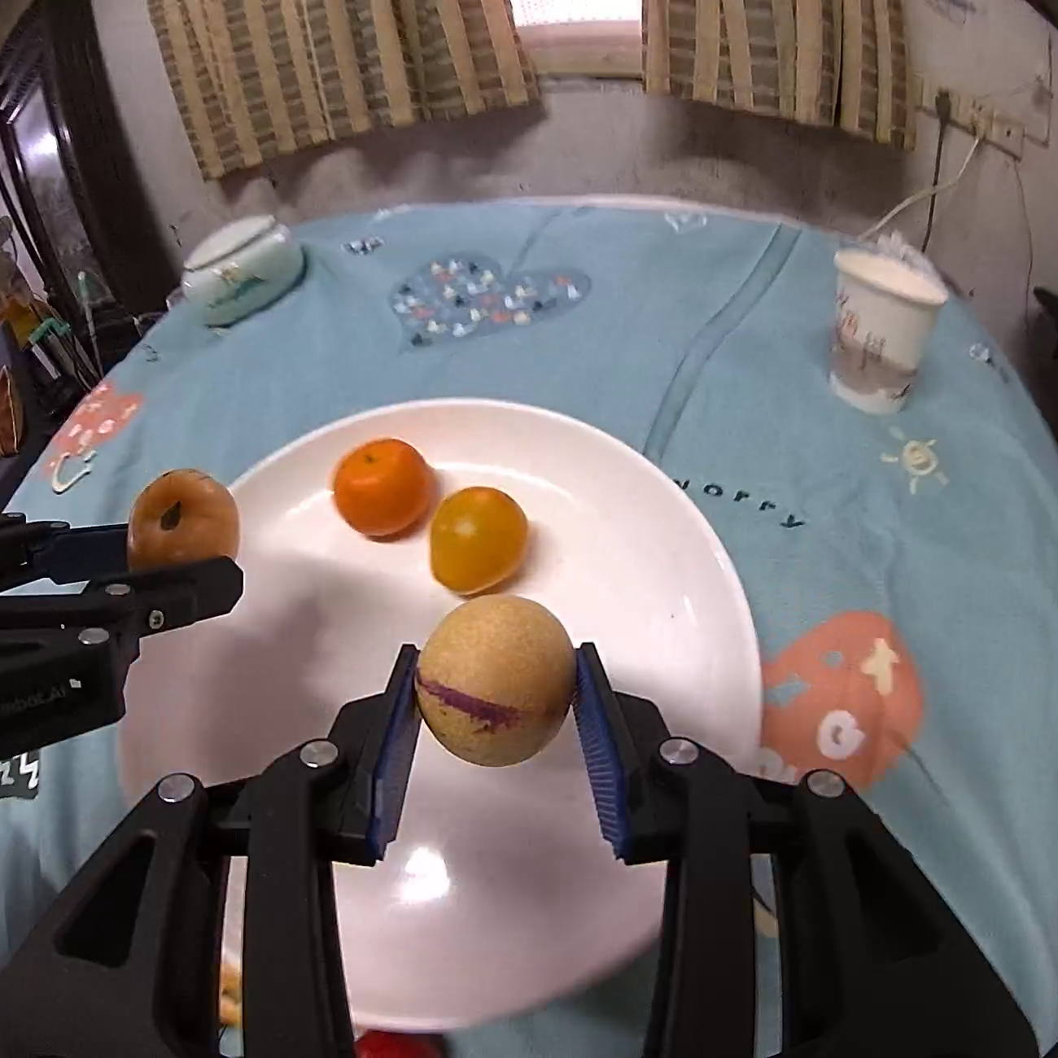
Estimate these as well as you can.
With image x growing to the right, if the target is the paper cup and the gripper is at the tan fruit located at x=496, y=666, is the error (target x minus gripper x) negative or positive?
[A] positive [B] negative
A
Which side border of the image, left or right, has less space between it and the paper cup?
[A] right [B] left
A
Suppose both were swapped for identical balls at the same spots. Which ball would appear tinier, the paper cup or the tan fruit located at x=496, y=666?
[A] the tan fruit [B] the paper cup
B
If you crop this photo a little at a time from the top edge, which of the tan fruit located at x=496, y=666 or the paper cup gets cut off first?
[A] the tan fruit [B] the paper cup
B
